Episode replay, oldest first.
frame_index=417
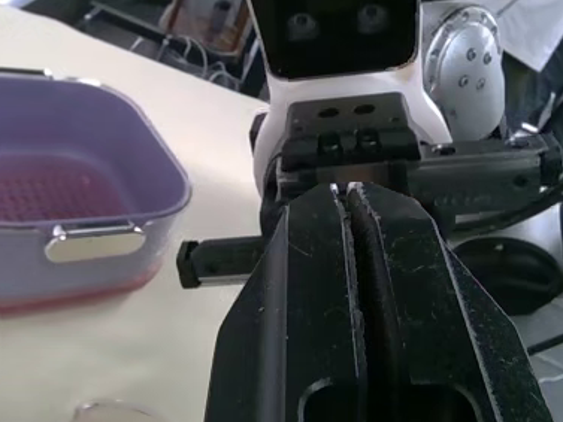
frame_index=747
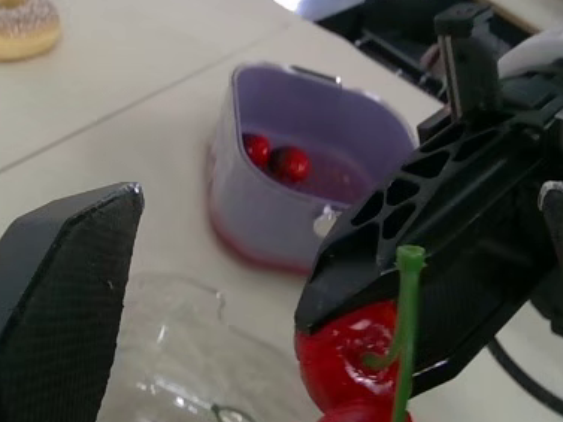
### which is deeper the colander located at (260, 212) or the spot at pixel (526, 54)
colander located at (260, 212)

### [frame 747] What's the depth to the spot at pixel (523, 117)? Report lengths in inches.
5.3

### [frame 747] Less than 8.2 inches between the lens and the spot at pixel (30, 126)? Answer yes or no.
no

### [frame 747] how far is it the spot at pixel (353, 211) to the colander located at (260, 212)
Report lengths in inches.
8.5

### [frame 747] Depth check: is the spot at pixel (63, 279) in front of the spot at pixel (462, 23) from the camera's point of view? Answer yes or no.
yes

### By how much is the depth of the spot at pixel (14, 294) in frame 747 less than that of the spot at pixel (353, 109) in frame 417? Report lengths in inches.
3.8

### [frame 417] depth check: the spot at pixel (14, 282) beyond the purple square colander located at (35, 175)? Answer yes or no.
no

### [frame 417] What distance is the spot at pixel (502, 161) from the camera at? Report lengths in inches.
6.3

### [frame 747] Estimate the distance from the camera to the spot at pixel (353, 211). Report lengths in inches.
5.2

